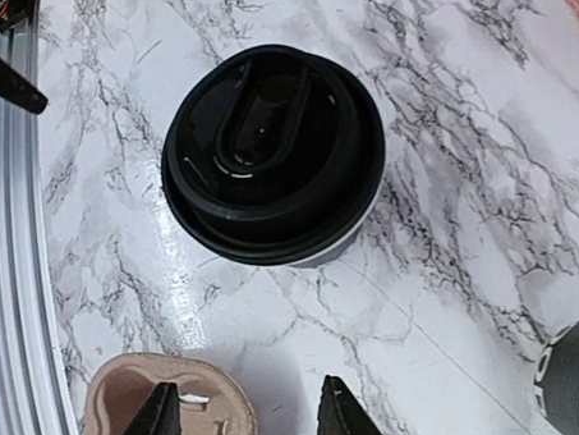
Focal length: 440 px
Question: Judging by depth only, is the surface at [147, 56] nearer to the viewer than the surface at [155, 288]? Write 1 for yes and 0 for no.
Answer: 0

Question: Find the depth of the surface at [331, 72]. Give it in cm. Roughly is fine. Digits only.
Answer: 16

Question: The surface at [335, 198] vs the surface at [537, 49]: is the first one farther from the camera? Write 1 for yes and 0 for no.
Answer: 0

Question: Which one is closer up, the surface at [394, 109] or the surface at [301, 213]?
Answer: surface at [301, 213]

